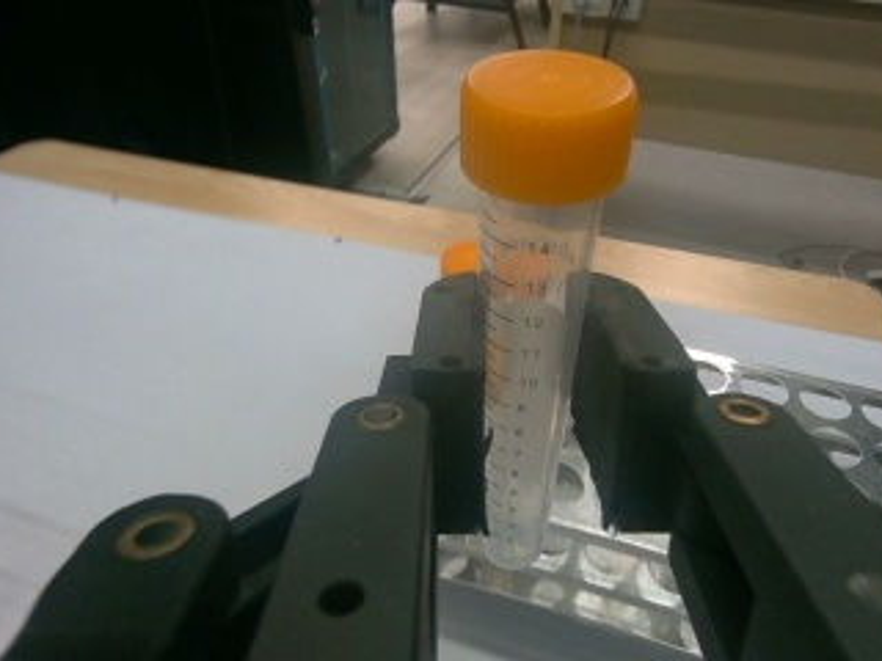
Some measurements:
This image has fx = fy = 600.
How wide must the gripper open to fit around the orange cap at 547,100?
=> 1.8 cm.
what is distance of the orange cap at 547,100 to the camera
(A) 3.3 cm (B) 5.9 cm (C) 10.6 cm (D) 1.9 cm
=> B
